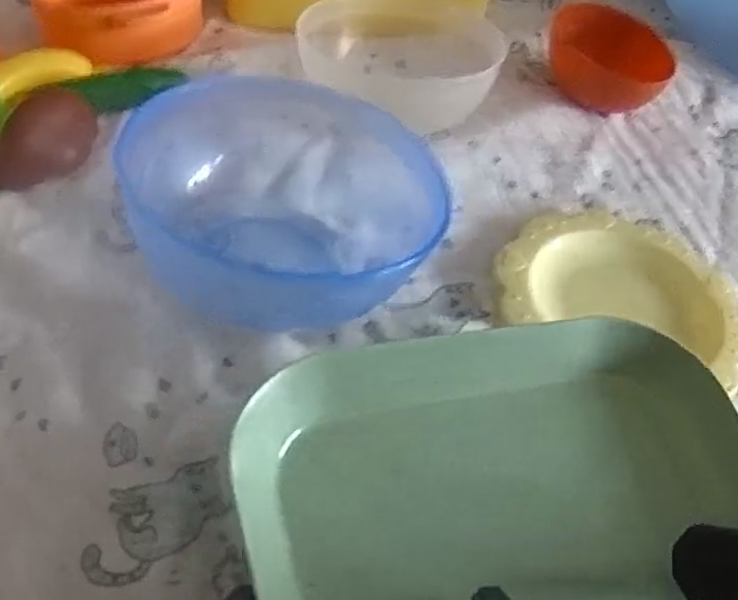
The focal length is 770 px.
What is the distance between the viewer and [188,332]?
0.790ft

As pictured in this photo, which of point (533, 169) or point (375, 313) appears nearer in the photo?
point (375, 313)

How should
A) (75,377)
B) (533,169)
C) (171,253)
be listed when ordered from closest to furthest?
(171,253), (75,377), (533,169)

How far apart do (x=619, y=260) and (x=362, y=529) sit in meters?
0.169

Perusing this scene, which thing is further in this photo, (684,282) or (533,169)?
(533,169)

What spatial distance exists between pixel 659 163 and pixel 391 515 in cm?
24.6

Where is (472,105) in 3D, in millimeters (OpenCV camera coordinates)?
(45, -87, 331)

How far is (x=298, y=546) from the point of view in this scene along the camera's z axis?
0.544ft

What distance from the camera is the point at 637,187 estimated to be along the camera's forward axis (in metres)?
0.329

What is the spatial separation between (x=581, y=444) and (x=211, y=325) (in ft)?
0.399

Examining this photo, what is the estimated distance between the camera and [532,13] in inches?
17.27

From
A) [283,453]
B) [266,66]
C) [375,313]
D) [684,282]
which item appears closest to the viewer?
[283,453]

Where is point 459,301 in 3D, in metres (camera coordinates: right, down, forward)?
(0.031, 0.000, 0.264)

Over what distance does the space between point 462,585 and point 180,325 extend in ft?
0.415

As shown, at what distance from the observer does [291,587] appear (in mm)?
158

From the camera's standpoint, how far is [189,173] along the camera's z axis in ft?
0.828

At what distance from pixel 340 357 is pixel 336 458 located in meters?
0.024

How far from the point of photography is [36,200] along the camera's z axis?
0.284m

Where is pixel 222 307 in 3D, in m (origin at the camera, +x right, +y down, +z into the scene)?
(-0.042, 0.002, 0.218)

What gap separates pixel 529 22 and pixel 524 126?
12.1 cm

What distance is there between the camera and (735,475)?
18.2cm

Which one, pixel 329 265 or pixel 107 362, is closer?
pixel 107 362

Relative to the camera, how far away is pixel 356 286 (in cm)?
20.8
